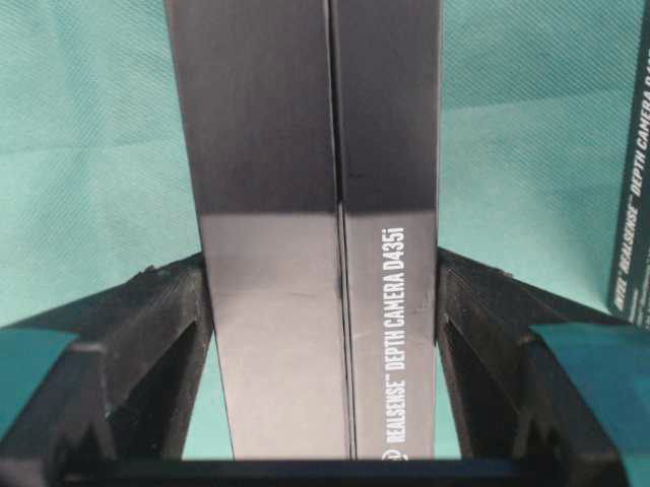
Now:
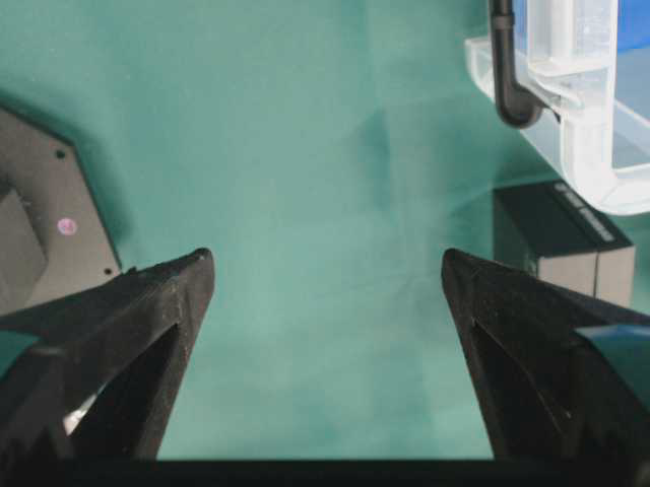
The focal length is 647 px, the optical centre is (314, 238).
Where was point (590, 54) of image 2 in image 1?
out of view
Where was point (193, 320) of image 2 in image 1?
on the gripper
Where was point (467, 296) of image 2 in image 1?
on the gripper
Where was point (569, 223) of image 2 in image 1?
out of view
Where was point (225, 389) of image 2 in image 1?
out of view
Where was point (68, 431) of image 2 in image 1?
on the gripper
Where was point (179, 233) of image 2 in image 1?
out of view
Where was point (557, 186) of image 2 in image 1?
out of view
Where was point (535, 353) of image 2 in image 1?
on the gripper
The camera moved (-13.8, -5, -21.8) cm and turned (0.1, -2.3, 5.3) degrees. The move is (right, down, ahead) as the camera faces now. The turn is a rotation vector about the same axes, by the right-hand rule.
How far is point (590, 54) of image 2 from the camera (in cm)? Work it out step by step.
Same point in image 1: out of view, so can't triangulate
Estimated depth ≈ 21.4 cm
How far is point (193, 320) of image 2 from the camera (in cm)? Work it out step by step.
Same point in image 1: it moves with the camera, so can't triangulate
Estimated depth ≈ 15.2 cm
